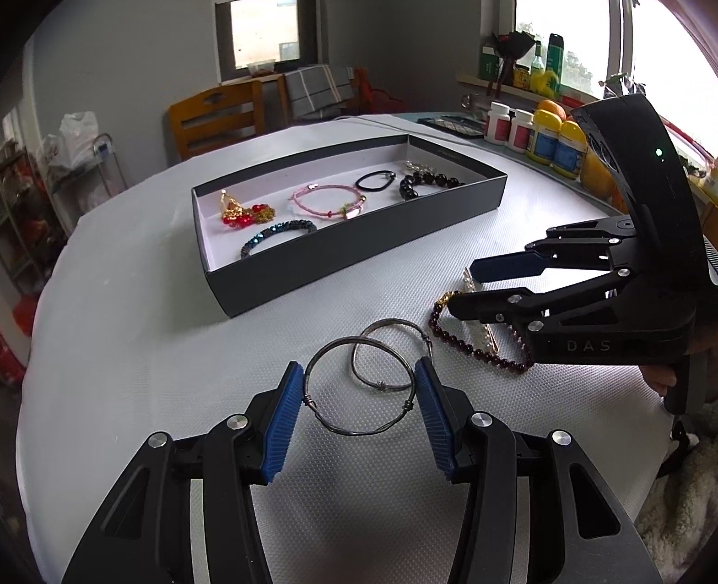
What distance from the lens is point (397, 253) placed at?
22.0 cm

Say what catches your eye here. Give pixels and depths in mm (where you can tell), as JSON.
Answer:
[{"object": "white textured mat", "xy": [178, 362], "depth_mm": 151}, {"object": "wooden chair", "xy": [214, 117], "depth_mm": 920}, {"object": "dark grey tray", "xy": [342, 265], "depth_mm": 204}, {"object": "dark red bead bracelet", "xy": [480, 353]}]

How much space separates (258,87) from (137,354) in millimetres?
1180

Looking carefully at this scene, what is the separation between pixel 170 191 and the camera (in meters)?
0.36

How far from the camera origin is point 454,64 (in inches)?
33.16

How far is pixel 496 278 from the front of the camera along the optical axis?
0.597 feet

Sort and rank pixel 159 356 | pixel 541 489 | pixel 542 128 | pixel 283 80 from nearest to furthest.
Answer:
pixel 541 489 → pixel 159 356 → pixel 542 128 → pixel 283 80

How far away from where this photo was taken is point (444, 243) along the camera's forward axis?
229 millimetres

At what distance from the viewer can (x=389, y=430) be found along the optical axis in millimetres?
125

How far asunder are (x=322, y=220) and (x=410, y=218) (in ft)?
0.28

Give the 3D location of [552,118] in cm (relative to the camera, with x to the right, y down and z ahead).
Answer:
(36.3, -33.0, 36.3)

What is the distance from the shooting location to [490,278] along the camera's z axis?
7.28 inches

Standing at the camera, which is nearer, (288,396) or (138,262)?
(288,396)

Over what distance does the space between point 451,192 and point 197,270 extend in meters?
0.23

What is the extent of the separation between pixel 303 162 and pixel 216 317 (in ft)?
0.69

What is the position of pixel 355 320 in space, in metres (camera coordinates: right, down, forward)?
(-0.002, 0.018, 0.174)

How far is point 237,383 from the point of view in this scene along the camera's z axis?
14.3 cm

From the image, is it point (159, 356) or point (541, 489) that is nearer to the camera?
point (541, 489)
